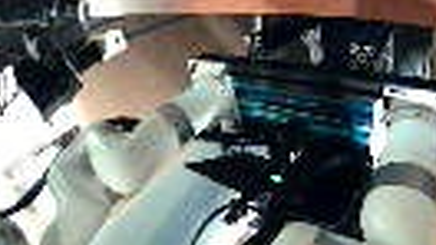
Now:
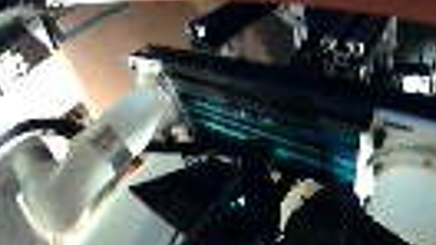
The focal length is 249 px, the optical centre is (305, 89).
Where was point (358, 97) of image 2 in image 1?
[372, 78]
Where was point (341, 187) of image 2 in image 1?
[359, 150]
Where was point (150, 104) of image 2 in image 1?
[210, 95]
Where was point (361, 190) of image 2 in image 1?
[376, 145]
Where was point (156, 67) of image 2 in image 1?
[218, 67]
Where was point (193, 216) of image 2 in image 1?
[242, 181]
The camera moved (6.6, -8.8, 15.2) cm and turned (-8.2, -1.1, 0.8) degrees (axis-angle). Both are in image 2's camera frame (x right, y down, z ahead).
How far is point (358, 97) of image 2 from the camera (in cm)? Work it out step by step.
In image 1: (372, 78)
Lens distortion: small
Corrected for the turn = (372, 78) rotated by (8.2, 1.1, -0.8) degrees = (378, 41)
Shift in y = 41 - 97 = -56 px
Pixels from centre = 41 - 89 = -48 px
Depth = (focal length · move down - pixels from centre · move ahead) / shift = (249 · (-8.8) - (-48) · 15.2) / (-56) = (-2191.2 - (-729.6)) / (-56) = -1461.6 / (-56) = 26.1 cm
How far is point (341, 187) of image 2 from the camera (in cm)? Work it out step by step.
In image 1: (359, 150)
Lens distortion: small
Corrected for the turn = (359, 150) rotated by (8.2, 1.1, -0.8) degrees = (363, 113)
Shift in y = 113 - 187 = -74 px
Pixels from centre = 113 - 89 = 24 px
Depth = (focal length · move down - pixels from centre · move ahead) / shift = (249 · (-8.8) - 24 · 15.2) / (-74) = (-2191.2 - 364.8) / (-74) = -2556 / (-74) = 34.5 cm
